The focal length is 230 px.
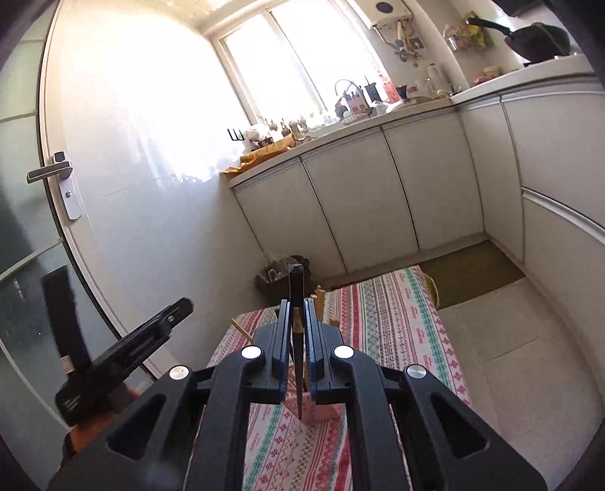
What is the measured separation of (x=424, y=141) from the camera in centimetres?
84.5

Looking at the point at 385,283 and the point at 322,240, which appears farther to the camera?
the point at 322,240

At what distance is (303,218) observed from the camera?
1.138 metres

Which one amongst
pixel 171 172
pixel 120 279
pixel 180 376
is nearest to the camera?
pixel 180 376

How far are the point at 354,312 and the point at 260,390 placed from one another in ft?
1.721

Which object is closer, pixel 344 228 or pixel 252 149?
pixel 344 228

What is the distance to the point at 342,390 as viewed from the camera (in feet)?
0.207

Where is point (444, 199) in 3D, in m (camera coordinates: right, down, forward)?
(0.690, -0.240, 0.929)

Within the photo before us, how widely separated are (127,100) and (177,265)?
2.342 ft

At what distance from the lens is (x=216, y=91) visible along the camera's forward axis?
1.246 metres

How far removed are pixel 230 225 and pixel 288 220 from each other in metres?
0.288

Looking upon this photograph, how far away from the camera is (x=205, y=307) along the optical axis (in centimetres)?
78.9

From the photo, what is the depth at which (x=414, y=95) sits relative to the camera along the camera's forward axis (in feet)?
3.032

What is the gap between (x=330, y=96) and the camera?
1.405 metres

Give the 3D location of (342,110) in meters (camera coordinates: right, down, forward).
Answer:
(0.294, -0.936, 1.341)

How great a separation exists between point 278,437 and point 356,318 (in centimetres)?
32.8

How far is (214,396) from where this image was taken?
2.14 inches

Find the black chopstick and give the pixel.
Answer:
[297, 340]
